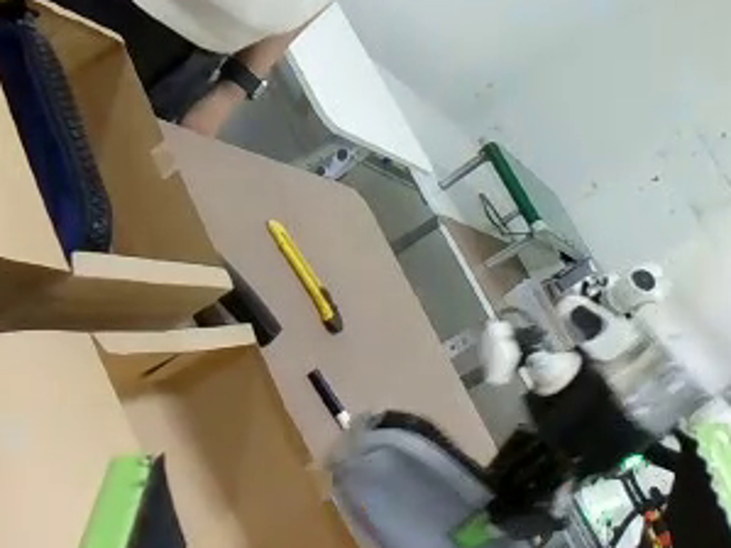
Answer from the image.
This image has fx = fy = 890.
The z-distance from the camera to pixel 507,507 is 66.9cm.
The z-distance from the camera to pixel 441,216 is 216.6cm.
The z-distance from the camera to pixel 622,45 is 340.9cm.
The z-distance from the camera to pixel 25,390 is 40.5cm.
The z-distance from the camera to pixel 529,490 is 66.1cm.
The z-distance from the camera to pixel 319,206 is 116.9cm.
